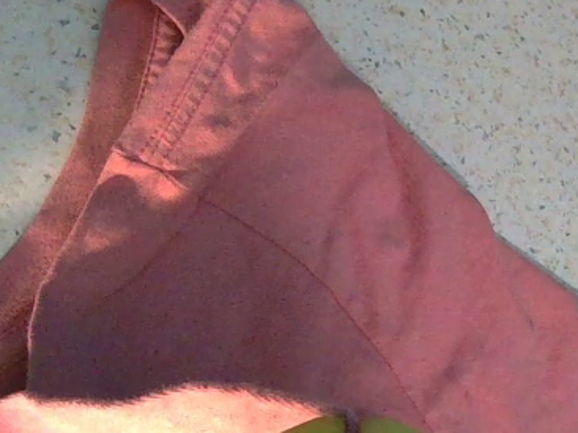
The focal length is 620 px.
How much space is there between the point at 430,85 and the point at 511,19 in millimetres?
73

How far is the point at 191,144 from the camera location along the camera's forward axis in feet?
0.773

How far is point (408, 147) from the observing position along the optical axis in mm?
279

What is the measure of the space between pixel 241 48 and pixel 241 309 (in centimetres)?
10.2

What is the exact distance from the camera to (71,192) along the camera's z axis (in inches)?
9.02

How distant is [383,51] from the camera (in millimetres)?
295

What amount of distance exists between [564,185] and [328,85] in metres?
0.160

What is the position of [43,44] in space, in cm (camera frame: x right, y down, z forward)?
(-8.9, -6.3, 23.3)

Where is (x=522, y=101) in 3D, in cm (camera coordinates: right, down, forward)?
(12.8, -6.3, 32.8)

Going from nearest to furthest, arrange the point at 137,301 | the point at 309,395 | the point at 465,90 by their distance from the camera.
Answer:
the point at 137,301 < the point at 309,395 < the point at 465,90

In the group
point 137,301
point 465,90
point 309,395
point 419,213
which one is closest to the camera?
point 137,301

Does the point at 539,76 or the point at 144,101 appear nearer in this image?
the point at 144,101

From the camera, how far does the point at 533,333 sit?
308mm

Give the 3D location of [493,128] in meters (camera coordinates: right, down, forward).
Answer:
(0.108, -0.047, 0.317)

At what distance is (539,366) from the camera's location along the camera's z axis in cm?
30.6

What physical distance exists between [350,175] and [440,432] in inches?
4.88

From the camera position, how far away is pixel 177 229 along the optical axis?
234 mm

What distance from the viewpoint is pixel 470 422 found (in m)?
0.280

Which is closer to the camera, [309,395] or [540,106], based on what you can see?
[309,395]

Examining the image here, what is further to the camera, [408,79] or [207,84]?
[408,79]

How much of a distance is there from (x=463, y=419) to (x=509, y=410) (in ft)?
0.096

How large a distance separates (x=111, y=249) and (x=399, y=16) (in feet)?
0.585

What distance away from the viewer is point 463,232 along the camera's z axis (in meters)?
0.282
